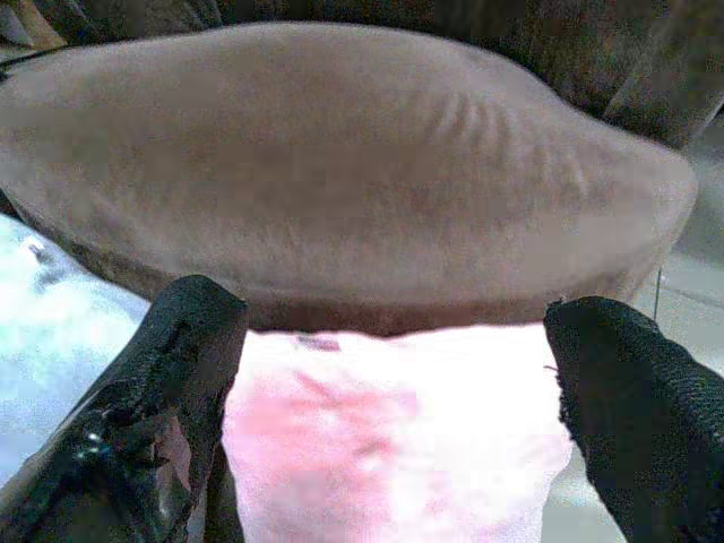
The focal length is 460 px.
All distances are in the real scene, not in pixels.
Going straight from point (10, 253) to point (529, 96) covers 47.9 cm.
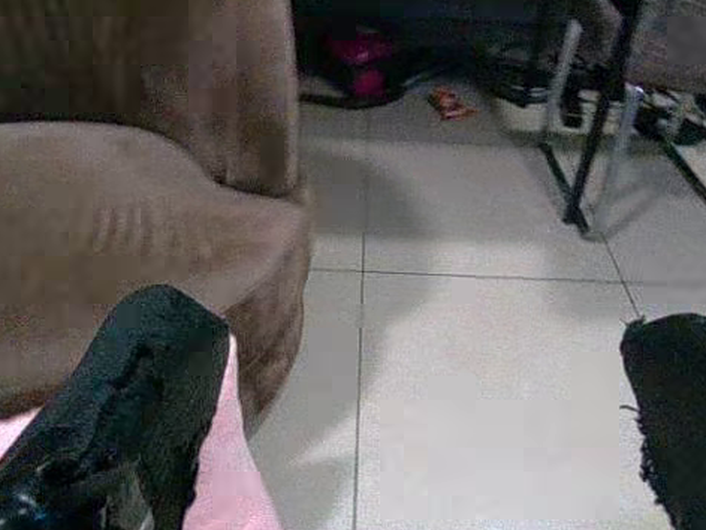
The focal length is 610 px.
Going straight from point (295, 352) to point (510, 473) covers 39.1 cm.
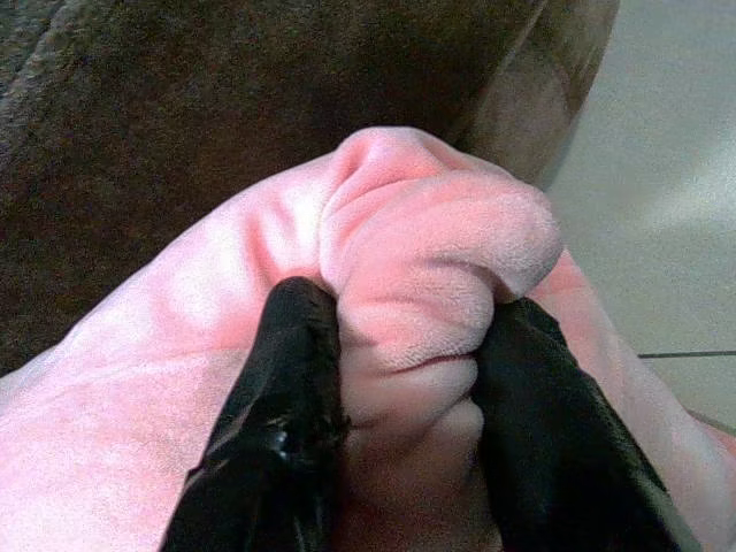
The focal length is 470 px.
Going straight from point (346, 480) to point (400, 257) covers 3.4 cm.
